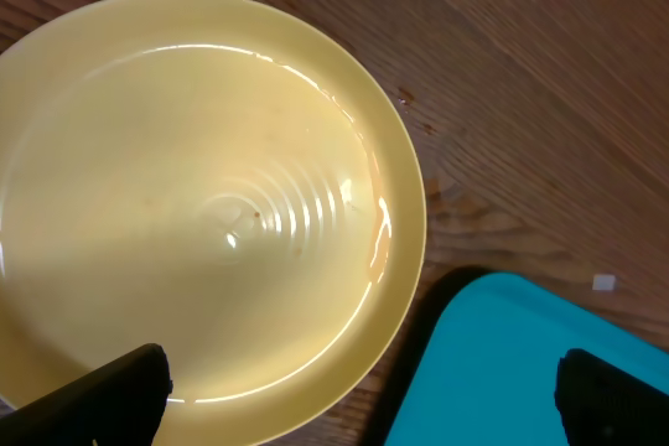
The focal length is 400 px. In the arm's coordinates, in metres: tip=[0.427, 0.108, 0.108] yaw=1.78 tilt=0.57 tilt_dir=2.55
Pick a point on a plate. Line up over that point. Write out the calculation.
Plate: at (195, 197)
Going straight down, the gripper lands at: (266, 279)
Error right in the picture ~ -0.031 m
Error up in the picture ~ 0.039 m
Picture right, in the arm's axes = (cos(yaw), sin(yaw)) = (cos(1.78), sin(1.78)) = (-0.208, 0.978)
Picture up, in the arm's axes = (-sin(yaw), cos(yaw)) = (-0.978, -0.208)
Move = error right * picture right + error up * picture up = -0.031 * (-0.208, 0.978) + 0.039 * (-0.978, -0.208) = (-0.032, -0.038) m
Target = tip + move = (0.427, 0.108) + (-0.032, -0.038) = (0.395, 0.070) m
Length of the move = sqrt((-0.032)**2 + (-0.038)**2) = 0.050 m
Lined up before moving (within 0.02 m)? 0.050 >= 0.02, so no
